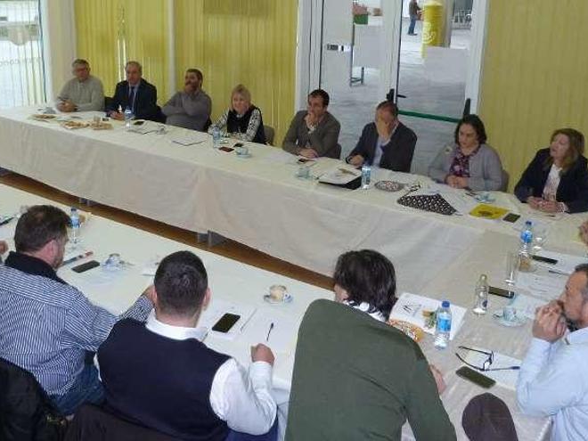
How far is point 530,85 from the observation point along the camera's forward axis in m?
5.88

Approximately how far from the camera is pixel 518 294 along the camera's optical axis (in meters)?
3.26

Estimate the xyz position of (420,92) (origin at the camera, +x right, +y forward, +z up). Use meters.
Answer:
(1.15, 6.59, 1.17)

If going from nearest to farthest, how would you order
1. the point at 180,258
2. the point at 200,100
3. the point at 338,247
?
the point at 180,258, the point at 338,247, the point at 200,100

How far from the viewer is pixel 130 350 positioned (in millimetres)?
2044

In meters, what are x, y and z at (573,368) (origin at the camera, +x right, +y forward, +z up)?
(0.83, 2.18, -0.44)

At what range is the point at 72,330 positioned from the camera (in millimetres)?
2456

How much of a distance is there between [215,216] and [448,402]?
3190 mm

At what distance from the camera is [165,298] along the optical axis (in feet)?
7.10

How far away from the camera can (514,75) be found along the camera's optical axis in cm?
594

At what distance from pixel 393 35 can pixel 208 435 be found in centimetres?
516

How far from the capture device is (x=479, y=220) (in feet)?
13.8

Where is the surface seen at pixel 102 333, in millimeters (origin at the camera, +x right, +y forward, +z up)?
(-678, 2517, -402)

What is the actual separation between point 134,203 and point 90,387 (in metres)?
3.22

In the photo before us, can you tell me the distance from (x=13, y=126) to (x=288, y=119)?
264 centimetres

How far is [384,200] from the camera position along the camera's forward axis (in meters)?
4.50

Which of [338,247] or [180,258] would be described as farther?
[338,247]

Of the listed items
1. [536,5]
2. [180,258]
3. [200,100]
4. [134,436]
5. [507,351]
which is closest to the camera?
[134,436]

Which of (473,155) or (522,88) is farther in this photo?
(522,88)

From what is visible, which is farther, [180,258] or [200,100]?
[200,100]

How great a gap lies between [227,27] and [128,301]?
4882 mm

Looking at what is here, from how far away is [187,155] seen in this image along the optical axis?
5.45m

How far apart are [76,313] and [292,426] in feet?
2.89
